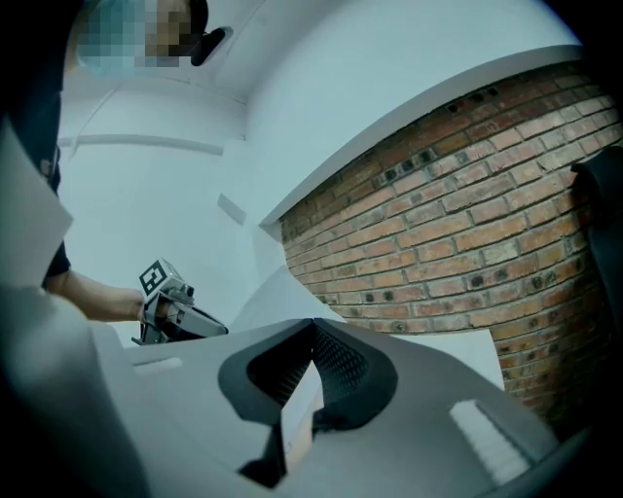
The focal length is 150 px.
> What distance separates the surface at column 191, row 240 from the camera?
28.6in or so.
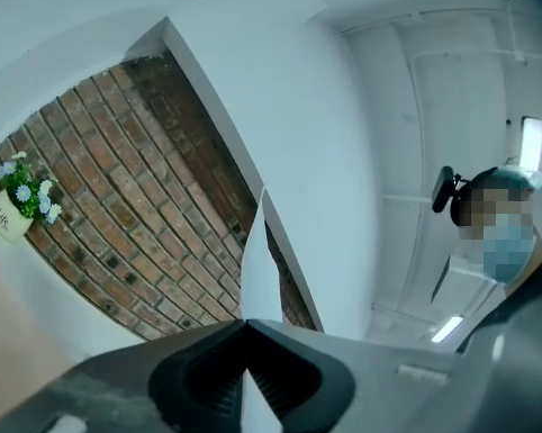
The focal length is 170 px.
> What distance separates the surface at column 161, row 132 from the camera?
17.3in or so.
